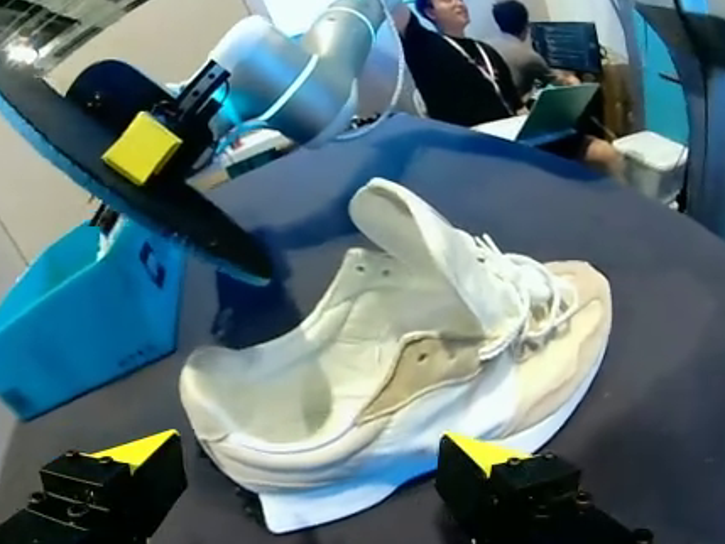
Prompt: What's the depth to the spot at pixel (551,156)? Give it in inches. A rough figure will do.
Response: I'd say 21 in.

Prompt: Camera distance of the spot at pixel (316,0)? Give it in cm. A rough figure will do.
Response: Somewhere near 147 cm.

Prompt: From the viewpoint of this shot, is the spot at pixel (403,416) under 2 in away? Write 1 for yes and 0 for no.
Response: 0

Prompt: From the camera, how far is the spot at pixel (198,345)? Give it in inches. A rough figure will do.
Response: 14 in.

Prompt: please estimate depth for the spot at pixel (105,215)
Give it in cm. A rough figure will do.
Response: About 18 cm from the camera.

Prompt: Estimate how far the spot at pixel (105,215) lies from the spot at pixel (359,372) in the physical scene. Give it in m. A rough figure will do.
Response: Somewhere around 0.19 m.

